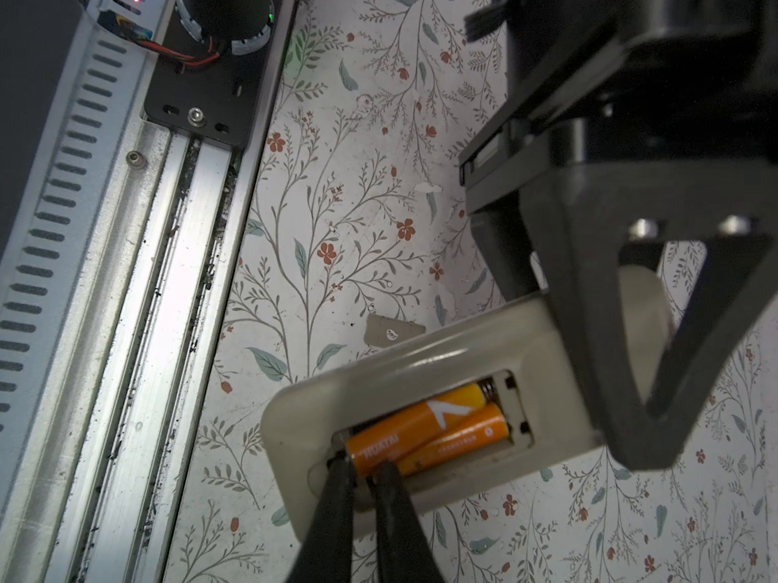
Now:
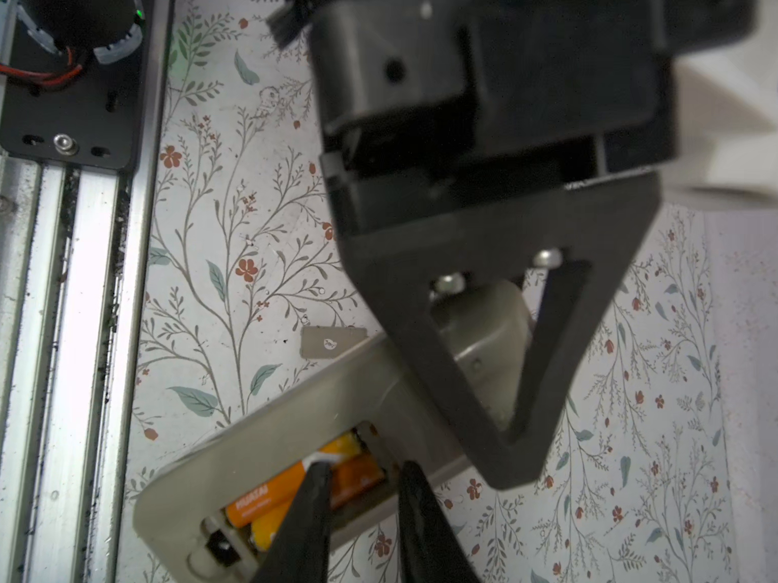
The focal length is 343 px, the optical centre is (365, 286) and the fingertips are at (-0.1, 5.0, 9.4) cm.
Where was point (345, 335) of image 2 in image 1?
[406, 329]
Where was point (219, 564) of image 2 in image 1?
[327, 487]
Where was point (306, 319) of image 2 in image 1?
[373, 307]
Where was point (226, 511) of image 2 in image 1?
[349, 434]
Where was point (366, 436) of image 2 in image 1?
[500, 388]
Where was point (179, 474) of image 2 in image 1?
[311, 389]
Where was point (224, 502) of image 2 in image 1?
[351, 423]
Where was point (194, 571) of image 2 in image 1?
[310, 486]
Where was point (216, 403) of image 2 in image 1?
[285, 370]
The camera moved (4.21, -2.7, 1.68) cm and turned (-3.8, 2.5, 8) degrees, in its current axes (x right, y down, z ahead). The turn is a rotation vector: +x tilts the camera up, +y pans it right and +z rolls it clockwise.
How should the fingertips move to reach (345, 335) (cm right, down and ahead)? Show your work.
In image 1: (406, 329)
Lens distortion: small
Without the rotation = (406, 329) rotated by (3.8, -2.5, -8) degrees = (395, 301)
Shift in x = 395 − 345 = 50 px
Pixels from centre = 395 − 365 = 30 px
Depth = (focal length × move right − pixels from centre × move ahead) ÷ shift = (343 × 4.21 − 30 × 1.68) ÷ 50 = (1444.03 − 50.4) ÷ 50 = 1393.63 ÷ 50 = 27.9 cm
Right of the camera ≈ -1.6 cm
Down from the camera ≈ 3.7 cm
From the fingertips = (right, down, depth) − fingertips = (-1.6, 3.7, 27.9) − (-0.1, 5.0, 9.4) = (-1.5, -1.3, 18.5) cm
Between the fingers? no
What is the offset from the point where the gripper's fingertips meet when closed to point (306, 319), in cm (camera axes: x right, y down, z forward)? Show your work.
In image 1: (373, 307)
Lens distortion: small
Without the rotation = (373, 307) rotated by (3.8, -2.5, -8) degrees = (359, 284)
Shift in x = 359 − 306 = 53 px
Pixels from centre = 359 − 365 = -6 px
Depth = (focal length × move right − pixels from centre × move ahead) ÷ shift = (343 × 4.21 − (-6) × 1.68) ÷ 53 = (1444.03 − (-10.08)) ÷ 53 = 1454.11 ÷ 53 = 27.4 cm
Right of the camera = (x − centre x) × depth ÷ focal length = (306 − 365) × 27.4 ÷ 343 = -4.7 cm
Down from the camera = (y − centre y) × depth ÷ focal length = (319 − 286) × 27.4 ÷ 343 = 2.6 cm
From the fingertips = (right, down, depth) − fingertips = (-4.7, 2.6, 27.4) − (-0.1, 5.0, 9.4) = (-4.6, -2.4, 18.0) cm
Between the fingers? no
